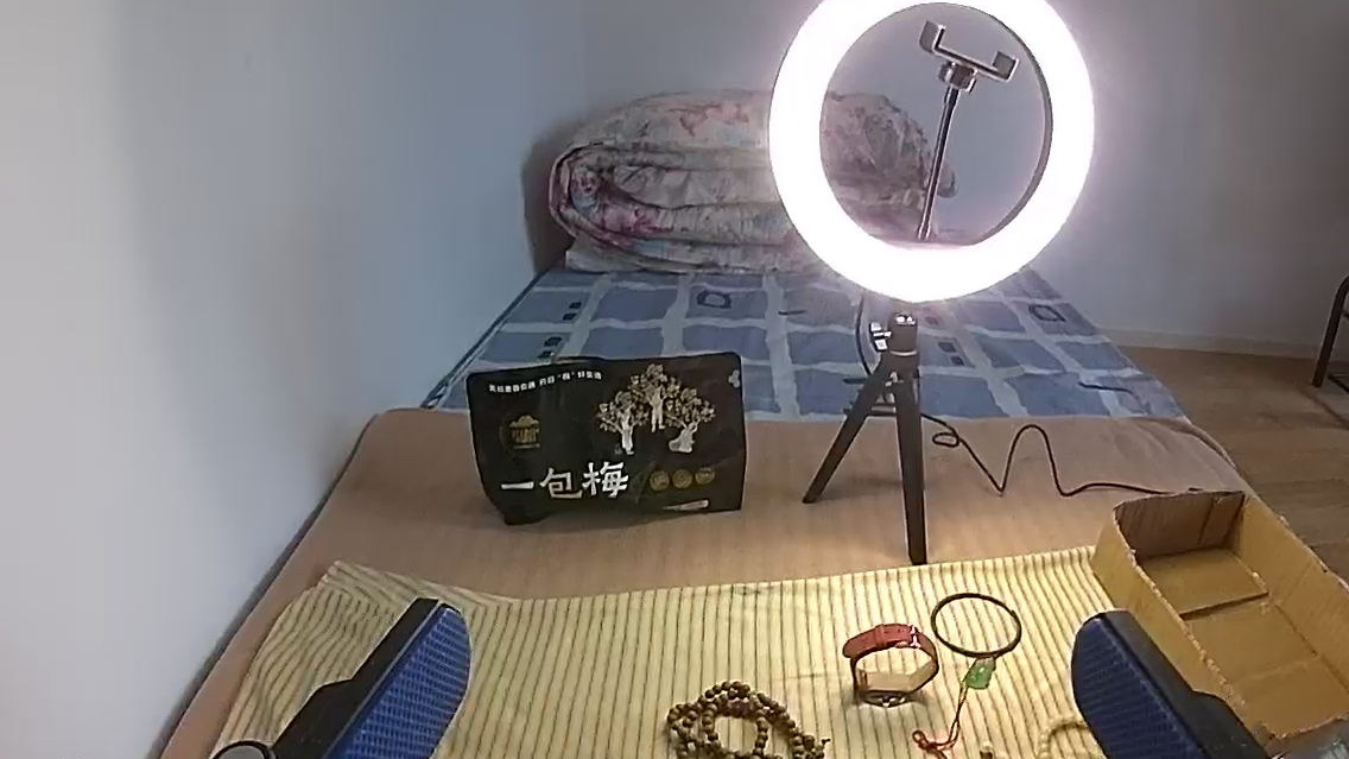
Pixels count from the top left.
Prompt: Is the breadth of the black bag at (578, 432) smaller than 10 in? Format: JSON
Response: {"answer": true}

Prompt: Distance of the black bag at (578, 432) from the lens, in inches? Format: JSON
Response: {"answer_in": 23.7}

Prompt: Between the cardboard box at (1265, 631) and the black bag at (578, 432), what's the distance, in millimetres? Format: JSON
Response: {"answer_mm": 605}

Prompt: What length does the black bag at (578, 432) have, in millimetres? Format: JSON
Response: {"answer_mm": 234}

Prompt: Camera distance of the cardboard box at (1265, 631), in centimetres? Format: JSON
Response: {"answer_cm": 48.1}

